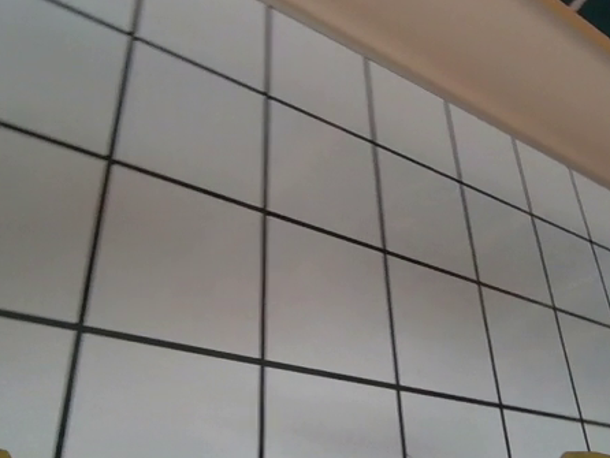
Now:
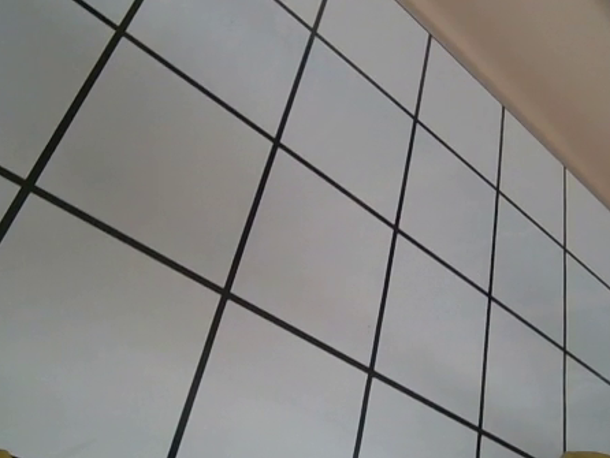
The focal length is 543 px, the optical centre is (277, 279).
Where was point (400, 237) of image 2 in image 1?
[270, 218]
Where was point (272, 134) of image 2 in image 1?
[103, 152]
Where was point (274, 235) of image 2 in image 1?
[124, 255]
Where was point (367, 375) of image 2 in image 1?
[258, 367]
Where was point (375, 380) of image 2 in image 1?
[269, 369]
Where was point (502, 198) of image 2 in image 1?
[381, 150]
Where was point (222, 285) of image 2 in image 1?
[73, 320]
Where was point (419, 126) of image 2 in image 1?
[272, 101]
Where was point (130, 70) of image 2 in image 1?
out of view
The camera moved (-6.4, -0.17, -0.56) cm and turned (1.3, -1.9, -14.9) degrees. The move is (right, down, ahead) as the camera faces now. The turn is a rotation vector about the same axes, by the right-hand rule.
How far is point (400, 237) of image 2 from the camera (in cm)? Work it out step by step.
Match in image 1: (270, 218)
Lens distortion: small
Corrected for the turn = (270, 218) rotated by (-1.3, 1.9, 14.9) degrees = (302, 233)
Parallax in x = 302 - 400 = -98 px
Pixels from centre = 302 - 277 = 25 px
Depth = (focal length × move right - pixels from centre × move ahead) / parallax = (543 × (-6.4) - 25 × (-0.56)) / (-98) = (-3475.2 - (-14)) / (-98) = -3461.2 / (-98) = 35.3 cm
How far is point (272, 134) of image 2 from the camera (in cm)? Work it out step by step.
Match in image 1: (103, 152)
Lens distortion: small
Corrected for the turn = (103, 152) rotated by (-1.3, 1.9, 14.9) degrees = (160, 128)
Parallax in x = 160 - 272 = -112 px
Pixels from centre = 160 - 277 = -117 px
Depth = (focal length × move right - pixels from centre × move ahead) / parallax = (543 × (-6.4) - (-117) × (-0.56)) / (-112) = (-3475.2 - 65.52) / (-112) = -3540.72 / (-112) = 31.6 cm
